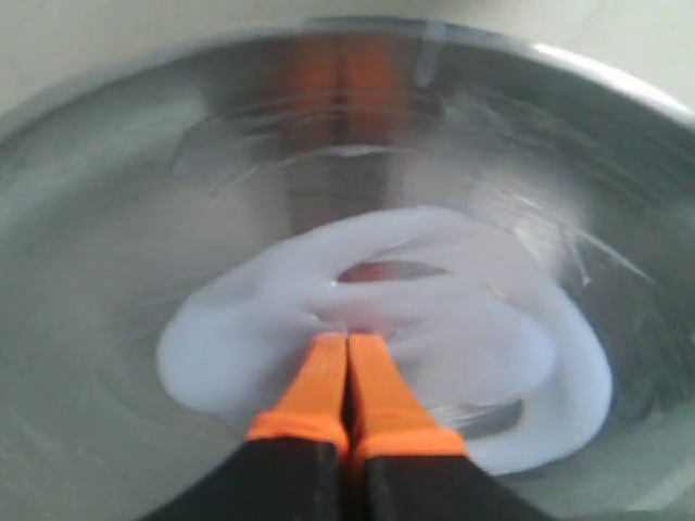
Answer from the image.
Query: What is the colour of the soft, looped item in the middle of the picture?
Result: The soft, looped item is white.
Query: The spot seen at (512, 358) to the point at (441, 325), how far? [cm] Leave out the unit.
Result: 1.8
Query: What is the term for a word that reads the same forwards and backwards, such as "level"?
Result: Such a word is called a palindrome.
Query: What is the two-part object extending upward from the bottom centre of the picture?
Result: A pair of gripper fingers
Query: If you measured straight from the point at (596, 419) to the point at (450, 207) with a ruler, what would you get? [cm] Leave out the unit.
Result: 6.1
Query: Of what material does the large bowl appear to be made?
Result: The large bowl appears to be made of shiny metal.
